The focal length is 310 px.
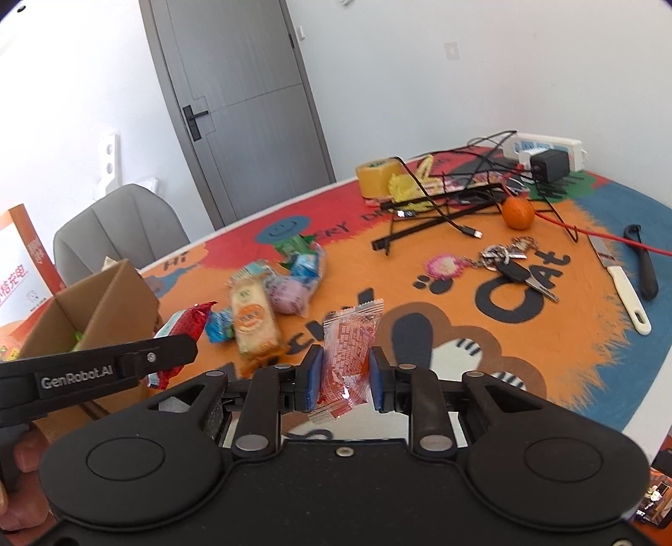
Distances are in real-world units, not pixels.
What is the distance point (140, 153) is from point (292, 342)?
75.21 inches

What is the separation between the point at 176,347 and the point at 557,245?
377 millimetres

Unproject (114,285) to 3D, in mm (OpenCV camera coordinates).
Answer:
(-243, 9, 264)

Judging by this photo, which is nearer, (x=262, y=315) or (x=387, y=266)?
(x=262, y=315)

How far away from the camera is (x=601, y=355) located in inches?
7.12

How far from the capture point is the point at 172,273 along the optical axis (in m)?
0.493

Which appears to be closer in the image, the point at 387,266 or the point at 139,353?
the point at 139,353

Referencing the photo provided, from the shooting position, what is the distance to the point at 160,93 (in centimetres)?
140.4

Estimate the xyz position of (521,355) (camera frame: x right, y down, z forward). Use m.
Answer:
(0.136, 0.060, 0.210)

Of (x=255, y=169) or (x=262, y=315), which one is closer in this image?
(x=262, y=315)

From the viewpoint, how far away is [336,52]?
1.221 metres

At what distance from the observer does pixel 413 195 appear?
1.477ft

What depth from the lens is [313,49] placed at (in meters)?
1.424

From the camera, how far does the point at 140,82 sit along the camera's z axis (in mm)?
1312

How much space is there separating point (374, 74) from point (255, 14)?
44.54 inches

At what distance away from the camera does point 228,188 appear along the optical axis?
1868 mm

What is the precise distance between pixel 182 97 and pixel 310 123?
33.80 inches

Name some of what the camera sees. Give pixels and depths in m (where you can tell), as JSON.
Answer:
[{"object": "box", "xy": [109, 303], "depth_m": 0.243}, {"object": "clear red-printed candy packet", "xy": [351, 357]}]
